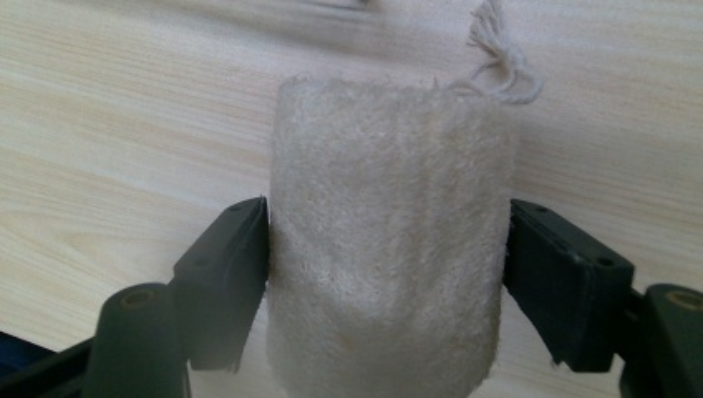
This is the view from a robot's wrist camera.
The point at (471, 62) sits 11.4 cm from the camera.
The distance from the camera to the point at (609, 188) is 11.6 cm.
The range from the camera to the point at (494, 65) is 11.3 cm.
Of the point at (305, 213) and the point at (539, 97), the more remote from the camera is the point at (539, 97).
In camera coordinates, the point at (551, 219) has a depth of 8.4 cm.
The point at (340, 150) lies at roughly 6.9 cm from the camera.
The 3D distance between the point at (494, 65) and the point at (305, 213) comes to 8.0 cm.
